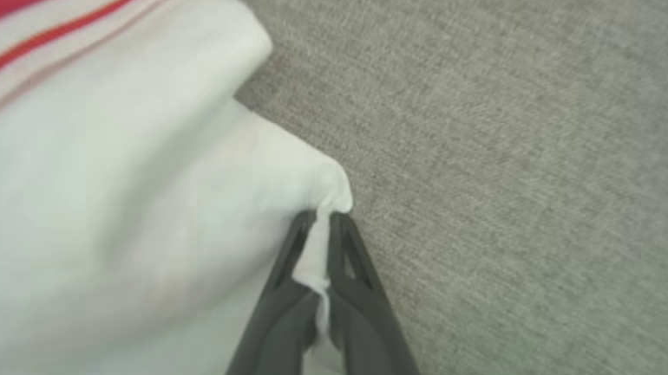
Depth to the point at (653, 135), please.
It's about 10.2 cm away.
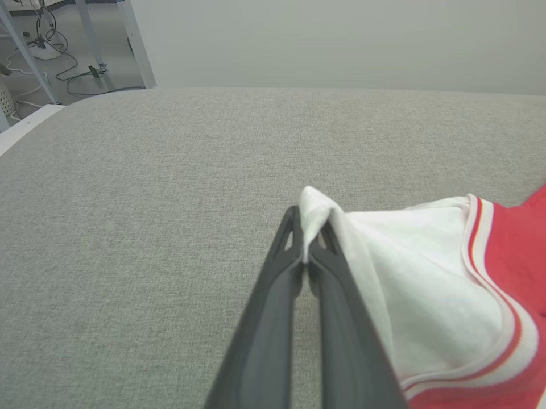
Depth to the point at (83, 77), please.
It's about 136.0 cm away.
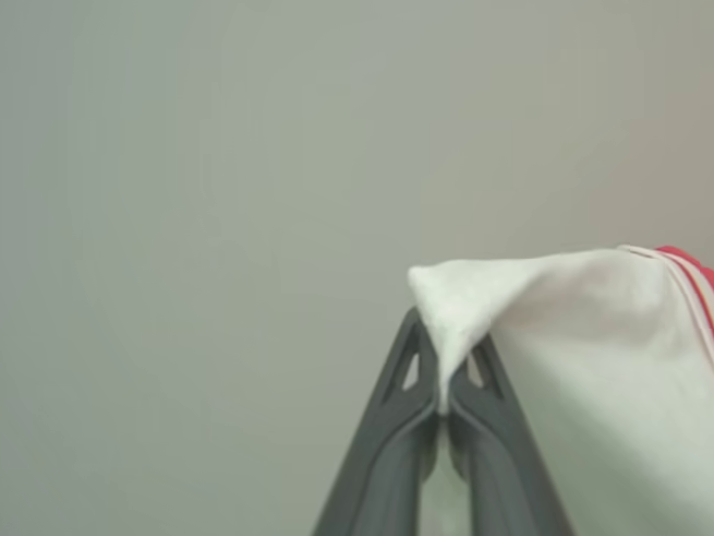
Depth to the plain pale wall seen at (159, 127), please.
It's about 35.1 cm away.
